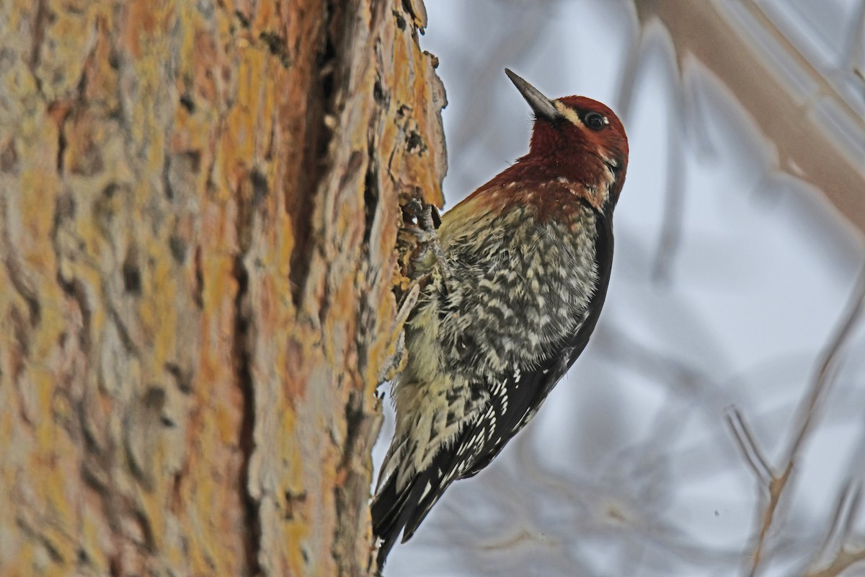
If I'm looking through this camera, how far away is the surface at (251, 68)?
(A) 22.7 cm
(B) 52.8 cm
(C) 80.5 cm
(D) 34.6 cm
D
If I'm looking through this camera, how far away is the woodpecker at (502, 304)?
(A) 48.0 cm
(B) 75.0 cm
A
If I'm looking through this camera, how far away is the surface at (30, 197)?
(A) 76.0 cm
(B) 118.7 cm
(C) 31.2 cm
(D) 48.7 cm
C
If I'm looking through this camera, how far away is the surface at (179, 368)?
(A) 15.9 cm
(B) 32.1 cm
B
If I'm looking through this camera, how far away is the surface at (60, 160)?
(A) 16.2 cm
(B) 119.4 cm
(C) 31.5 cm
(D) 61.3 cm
C
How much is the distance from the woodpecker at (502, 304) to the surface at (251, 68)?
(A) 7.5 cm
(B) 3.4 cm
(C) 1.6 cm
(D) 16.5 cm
D
